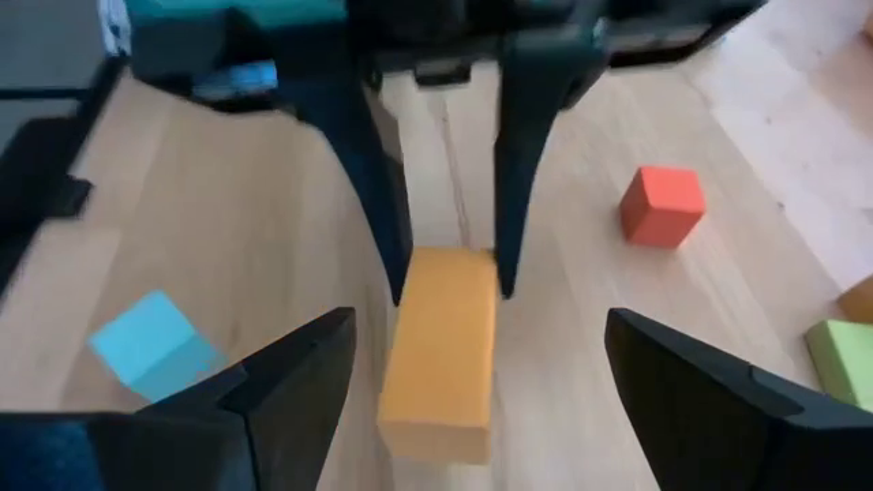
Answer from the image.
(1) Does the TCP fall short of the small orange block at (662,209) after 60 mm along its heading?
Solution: Yes.
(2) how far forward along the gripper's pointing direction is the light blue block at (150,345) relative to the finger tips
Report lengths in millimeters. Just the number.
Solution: 51
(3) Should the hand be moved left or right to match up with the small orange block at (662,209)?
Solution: right
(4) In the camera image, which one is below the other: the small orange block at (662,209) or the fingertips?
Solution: The fingertips.
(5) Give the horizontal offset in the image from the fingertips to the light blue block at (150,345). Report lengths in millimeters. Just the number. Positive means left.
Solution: 122
